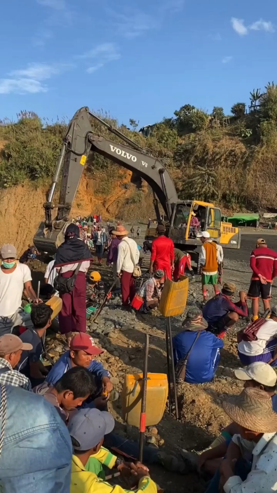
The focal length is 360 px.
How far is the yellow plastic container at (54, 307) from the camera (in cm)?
460.5
